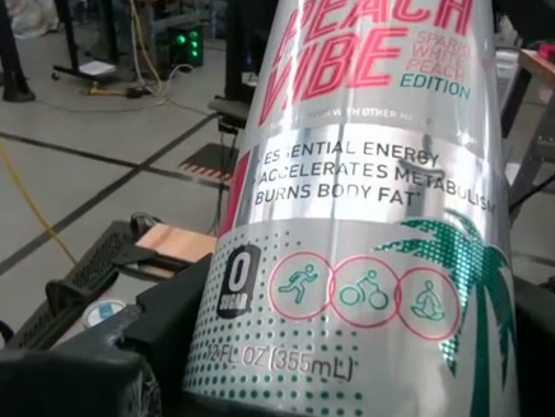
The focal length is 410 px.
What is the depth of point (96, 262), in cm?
114.8
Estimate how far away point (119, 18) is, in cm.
409.9
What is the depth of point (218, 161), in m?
3.00
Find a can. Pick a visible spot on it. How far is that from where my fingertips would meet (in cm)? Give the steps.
Where the fingertips would meet: at (330, 280), depth ≈ 11.0 cm
Can: at (355, 332), depth ≈ 6.3 cm
Forward = object depth - fingertip depth = 6.3 - 11.0 = -4.7 cm
Right of the fingertips ≈ 0.0 cm
Down from the fingertips ≈ 0.0 cm
Distance = √(forward² + right² + down²) = √((-4.7)² + 0.0² + 0.0²) = 4.7 cm
